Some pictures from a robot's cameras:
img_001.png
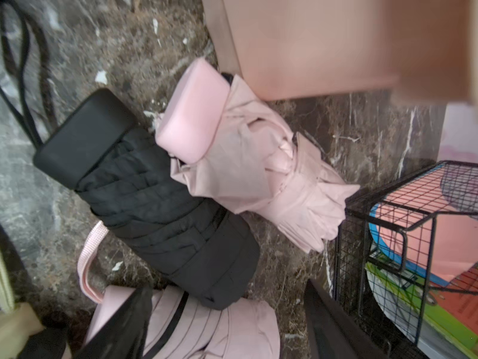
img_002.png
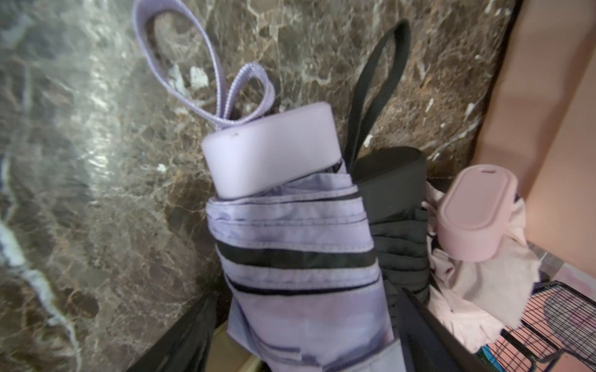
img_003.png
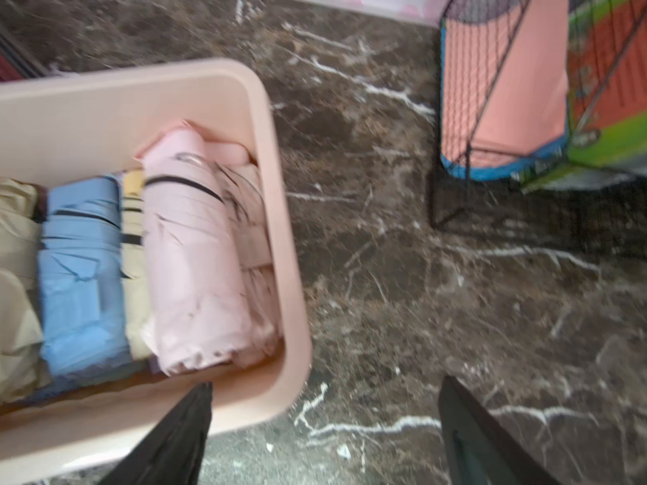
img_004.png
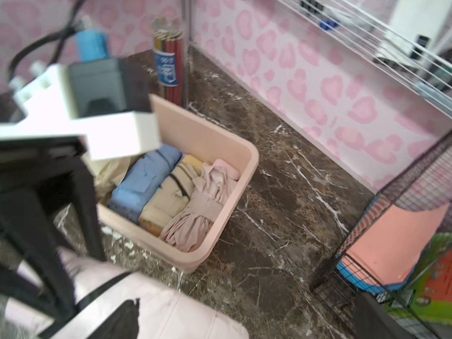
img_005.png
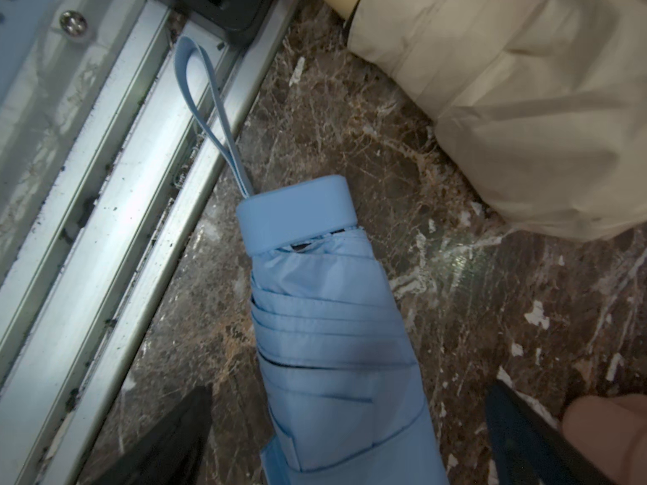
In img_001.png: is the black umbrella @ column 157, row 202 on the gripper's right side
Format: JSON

{"estimate": false}

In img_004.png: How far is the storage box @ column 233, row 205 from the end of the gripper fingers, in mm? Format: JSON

{"estimate_mm": 232}

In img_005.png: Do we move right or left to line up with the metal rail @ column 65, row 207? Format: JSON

{"estimate": "left"}

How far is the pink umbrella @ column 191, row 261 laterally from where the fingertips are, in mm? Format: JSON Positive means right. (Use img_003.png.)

{"right_mm": -78}

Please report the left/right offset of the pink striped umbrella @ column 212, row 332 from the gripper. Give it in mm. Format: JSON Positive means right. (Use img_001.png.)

{"right_mm": -9}

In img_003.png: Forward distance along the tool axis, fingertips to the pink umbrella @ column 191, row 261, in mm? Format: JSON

{"estimate_mm": 79}

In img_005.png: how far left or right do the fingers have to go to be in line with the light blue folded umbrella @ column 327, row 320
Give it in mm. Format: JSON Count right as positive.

{"right_mm": -9}

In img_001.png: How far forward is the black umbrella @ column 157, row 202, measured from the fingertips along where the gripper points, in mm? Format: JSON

{"estimate_mm": 36}

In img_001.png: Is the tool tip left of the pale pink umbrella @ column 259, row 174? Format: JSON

{"estimate": true}

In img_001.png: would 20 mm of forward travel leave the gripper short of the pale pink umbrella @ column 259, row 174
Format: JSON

{"estimate": true}

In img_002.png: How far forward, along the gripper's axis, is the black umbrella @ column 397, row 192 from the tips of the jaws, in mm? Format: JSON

{"estimate_mm": 30}

